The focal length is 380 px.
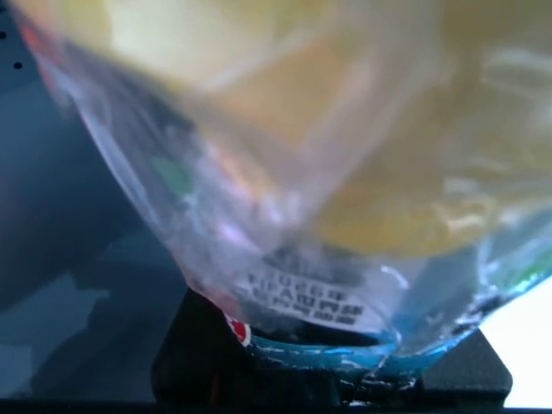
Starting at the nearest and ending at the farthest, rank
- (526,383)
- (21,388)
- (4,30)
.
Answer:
(21,388) < (4,30) < (526,383)

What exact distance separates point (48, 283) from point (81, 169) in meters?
0.081

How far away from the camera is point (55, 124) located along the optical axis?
270 millimetres

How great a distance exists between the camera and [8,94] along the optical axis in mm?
273

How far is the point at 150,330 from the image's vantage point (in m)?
0.216

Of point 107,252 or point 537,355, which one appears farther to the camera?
point 537,355

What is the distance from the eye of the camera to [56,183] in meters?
0.249

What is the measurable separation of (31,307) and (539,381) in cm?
50.3

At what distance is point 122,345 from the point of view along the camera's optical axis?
20.9cm

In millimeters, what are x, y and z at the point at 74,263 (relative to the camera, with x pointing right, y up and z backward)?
(-121, -34, -225)

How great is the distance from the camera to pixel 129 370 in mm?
204

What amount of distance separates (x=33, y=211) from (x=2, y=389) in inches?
4.05

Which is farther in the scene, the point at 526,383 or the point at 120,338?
the point at 526,383

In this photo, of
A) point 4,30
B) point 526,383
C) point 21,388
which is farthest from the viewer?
point 526,383

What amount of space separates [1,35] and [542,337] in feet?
1.964

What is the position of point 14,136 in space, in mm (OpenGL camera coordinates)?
(-179, 49, -258)

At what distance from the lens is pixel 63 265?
224mm

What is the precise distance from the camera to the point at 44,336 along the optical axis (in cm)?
20.3

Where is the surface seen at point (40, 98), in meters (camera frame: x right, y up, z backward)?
(-0.173, 0.080, -0.278)

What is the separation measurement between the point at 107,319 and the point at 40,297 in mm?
39

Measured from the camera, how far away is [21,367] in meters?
0.193

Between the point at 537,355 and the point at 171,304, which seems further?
the point at 537,355

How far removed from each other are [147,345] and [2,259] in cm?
9.9
